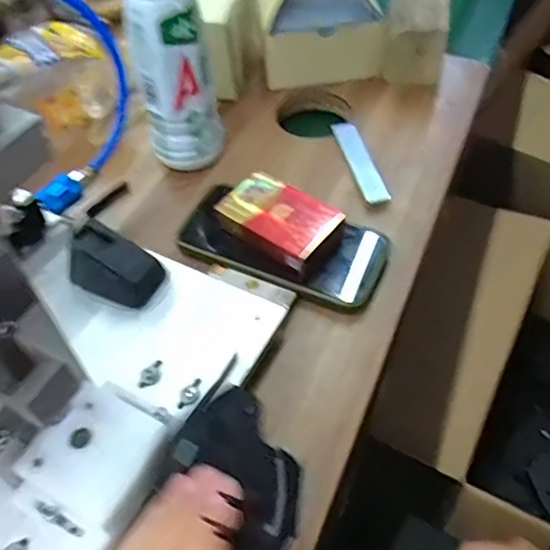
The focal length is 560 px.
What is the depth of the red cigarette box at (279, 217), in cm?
44.6
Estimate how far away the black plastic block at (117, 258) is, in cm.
40.8
